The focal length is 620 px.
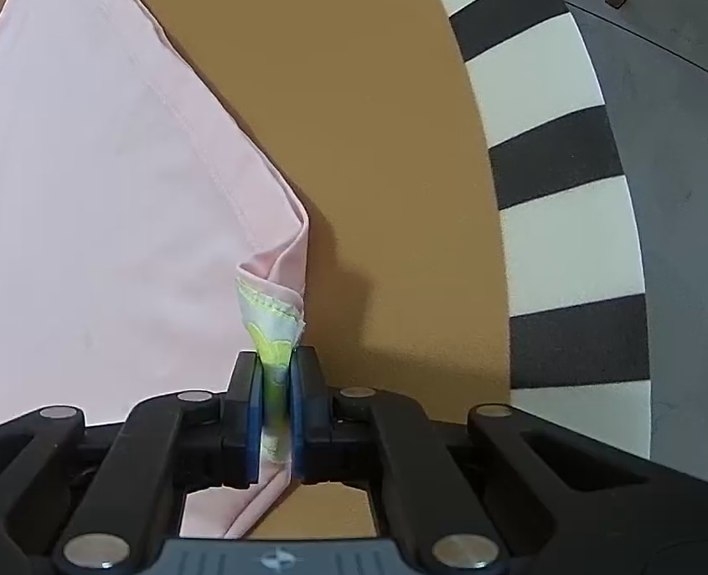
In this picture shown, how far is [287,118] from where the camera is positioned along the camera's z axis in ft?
0.595

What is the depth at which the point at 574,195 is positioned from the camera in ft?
0.433

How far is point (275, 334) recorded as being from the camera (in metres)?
0.130

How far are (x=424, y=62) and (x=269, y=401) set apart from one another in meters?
0.095

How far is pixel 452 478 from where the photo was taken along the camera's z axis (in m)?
0.075

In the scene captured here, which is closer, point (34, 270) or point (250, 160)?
point (250, 160)

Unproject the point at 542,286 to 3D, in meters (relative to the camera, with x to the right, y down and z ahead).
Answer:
(0.042, 0.000, 0.133)

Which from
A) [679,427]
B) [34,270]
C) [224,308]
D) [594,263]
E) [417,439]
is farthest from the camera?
[679,427]

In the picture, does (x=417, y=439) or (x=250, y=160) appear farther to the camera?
(x=250, y=160)

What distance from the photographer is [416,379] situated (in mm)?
148

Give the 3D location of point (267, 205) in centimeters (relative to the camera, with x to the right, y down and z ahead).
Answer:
(-2.5, -2.3, 17.7)

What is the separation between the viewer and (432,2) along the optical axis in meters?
0.158

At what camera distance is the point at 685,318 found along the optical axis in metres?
0.765

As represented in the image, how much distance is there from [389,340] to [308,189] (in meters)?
0.050

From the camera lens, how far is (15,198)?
28.5 cm

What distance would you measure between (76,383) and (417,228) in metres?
0.149

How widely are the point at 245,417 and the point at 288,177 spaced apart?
94 millimetres

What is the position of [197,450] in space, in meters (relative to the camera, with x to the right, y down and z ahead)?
(-0.024, 0.026, 0.093)

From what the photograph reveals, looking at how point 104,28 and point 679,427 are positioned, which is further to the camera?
point 679,427

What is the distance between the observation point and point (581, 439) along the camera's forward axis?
8.5cm

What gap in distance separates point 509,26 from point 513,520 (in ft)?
0.393

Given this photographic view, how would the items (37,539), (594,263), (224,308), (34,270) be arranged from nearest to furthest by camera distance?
(37,539) < (594,263) < (224,308) < (34,270)

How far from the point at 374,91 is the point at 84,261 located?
138 mm
